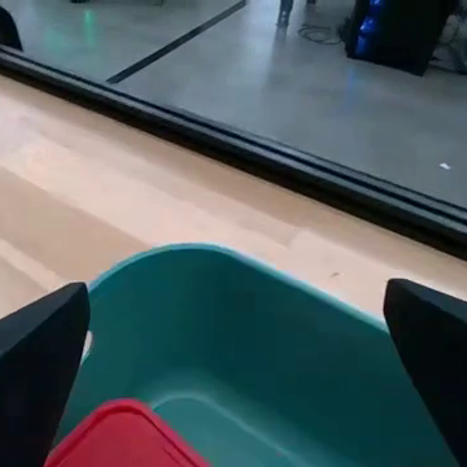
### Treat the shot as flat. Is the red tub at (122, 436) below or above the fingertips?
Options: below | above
below

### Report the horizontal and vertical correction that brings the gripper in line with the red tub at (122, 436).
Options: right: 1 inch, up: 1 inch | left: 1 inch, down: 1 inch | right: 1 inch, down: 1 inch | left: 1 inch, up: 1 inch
left: 1 inch, down: 1 inch

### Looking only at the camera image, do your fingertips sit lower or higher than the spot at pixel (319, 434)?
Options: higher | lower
higher

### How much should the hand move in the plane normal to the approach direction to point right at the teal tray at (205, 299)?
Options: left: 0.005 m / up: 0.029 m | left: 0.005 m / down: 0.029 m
left: 0.005 m / down: 0.029 m

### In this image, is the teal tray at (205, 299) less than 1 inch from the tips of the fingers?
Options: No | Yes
No

